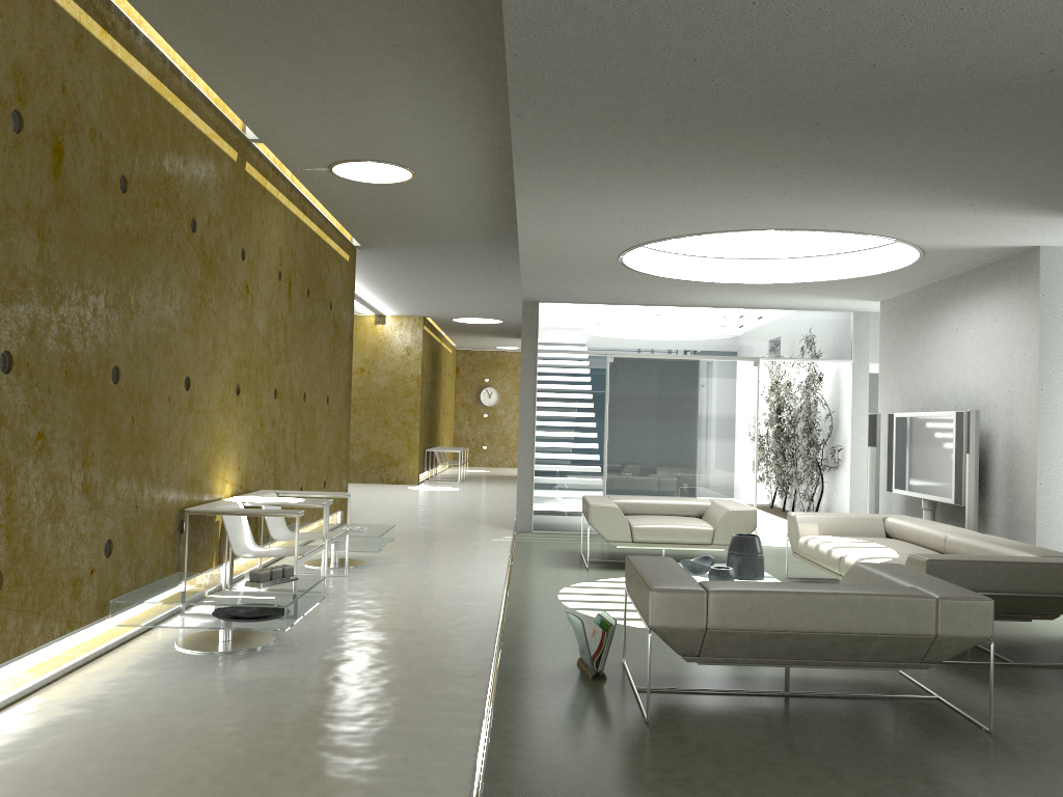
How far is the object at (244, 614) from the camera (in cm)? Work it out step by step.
Edges: (212, 613), (284, 613)
True size ≈ 38.7 cm
Size in the image = 284 − 212 = 72 px
Focal length ≈ 920 px
Distance = focal length × true size / size in the image = 920 × 38.7 / 72 = 494.5 cm
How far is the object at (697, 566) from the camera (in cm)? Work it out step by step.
Edges: (682, 566), (714, 559)
True size ≈ 23.9 cm
Size in the image = √((714 − 682)² + (566 − 559)²) = 33 px
Distance = focal length × true size / size in the image = 920 × 23.9 / 33 = 666.3 cm
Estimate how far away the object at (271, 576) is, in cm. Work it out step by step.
Edges: (246, 583), (295, 577)
True size ≈ 28.6 cm
Size in the image = √((295 − 246)² + (583 − 577)²) = 49 px
Distance = focal length × true size / size in the image = 920 × 28.6 / 49 = 537.0 cm
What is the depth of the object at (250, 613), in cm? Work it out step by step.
Edges: (221, 613), (279, 613)
True size ≈ 31.2 cm
Size in the image = 279 − 221 = 58 px
Distance = focal length × true size / size in the image = 920 × 31.2 / 58 = 494.9 cm
